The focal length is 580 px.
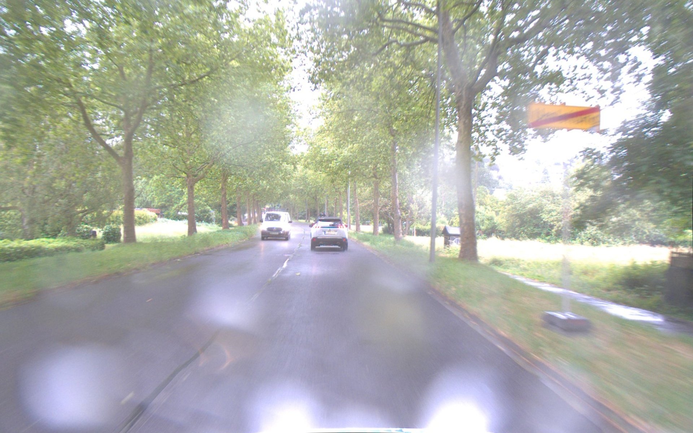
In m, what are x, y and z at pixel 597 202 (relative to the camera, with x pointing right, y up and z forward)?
(7.87, 0.31, 18.69)

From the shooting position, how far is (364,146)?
40.4m

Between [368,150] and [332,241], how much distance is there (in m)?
15.3

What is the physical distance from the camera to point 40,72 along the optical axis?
17.9m

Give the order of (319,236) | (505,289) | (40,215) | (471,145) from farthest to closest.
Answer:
(40,215), (319,236), (471,145), (505,289)

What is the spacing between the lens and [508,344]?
7364 millimetres

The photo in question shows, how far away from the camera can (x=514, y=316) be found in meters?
8.49

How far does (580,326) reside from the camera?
7.36 m

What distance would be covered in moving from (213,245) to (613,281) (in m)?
18.3

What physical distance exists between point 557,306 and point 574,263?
2226 centimetres

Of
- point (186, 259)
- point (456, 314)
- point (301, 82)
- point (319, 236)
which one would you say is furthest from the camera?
point (319, 236)

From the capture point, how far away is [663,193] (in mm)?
14502

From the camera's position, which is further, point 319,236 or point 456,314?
point 319,236

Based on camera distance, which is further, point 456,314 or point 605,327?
point 456,314

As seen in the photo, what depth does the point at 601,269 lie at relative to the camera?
94.1 feet

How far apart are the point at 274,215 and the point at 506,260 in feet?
55.3

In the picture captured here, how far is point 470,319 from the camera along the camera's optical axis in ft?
29.9

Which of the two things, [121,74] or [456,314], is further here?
[121,74]

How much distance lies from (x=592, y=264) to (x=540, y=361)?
82.0 feet

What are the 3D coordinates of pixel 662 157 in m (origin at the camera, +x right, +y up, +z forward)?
(7.91, 1.34, 14.88)

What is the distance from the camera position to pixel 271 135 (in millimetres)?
41748

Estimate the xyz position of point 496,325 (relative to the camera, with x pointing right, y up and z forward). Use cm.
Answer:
(207, -153, 835)

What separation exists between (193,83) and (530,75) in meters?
21.6
